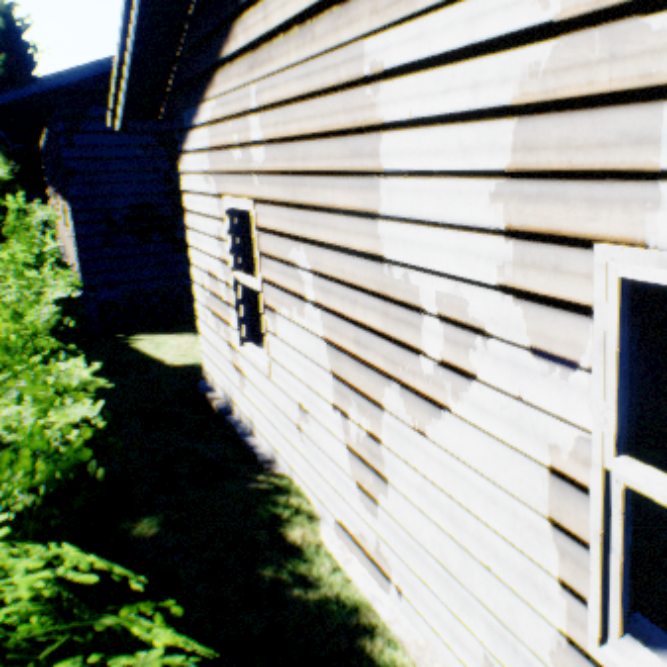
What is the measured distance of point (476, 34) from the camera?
2.40m

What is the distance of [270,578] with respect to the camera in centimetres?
444

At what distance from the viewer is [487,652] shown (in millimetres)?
3165

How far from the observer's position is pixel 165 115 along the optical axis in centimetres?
867

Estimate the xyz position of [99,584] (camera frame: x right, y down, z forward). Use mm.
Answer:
(-1171, 1300, 3692)

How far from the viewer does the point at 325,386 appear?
4704 mm

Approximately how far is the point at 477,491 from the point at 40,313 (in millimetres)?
3698

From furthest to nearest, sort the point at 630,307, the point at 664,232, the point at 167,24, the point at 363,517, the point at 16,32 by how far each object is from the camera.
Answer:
the point at 16,32 → the point at 167,24 → the point at 363,517 → the point at 630,307 → the point at 664,232

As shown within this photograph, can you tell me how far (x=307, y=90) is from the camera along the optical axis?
4093 mm

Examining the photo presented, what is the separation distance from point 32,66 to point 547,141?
40.3 meters

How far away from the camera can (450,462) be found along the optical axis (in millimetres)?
3189

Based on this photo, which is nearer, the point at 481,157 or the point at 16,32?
the point at 481,157

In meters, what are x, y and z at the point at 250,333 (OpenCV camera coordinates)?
(-0.80, -0.02, 6.85)

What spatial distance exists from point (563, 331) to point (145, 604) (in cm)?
184

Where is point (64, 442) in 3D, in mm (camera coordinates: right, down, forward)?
(-1126, 459, 3044)

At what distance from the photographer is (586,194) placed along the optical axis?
6.56 feet

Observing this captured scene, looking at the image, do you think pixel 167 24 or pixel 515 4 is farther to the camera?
pixel 167 24

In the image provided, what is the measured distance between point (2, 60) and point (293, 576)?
3896cm

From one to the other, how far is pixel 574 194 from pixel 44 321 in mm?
4277

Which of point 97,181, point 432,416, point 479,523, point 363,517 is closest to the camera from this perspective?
point 479,523

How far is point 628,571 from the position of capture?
225 cm

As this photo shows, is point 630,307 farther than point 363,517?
No

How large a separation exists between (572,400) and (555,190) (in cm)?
78
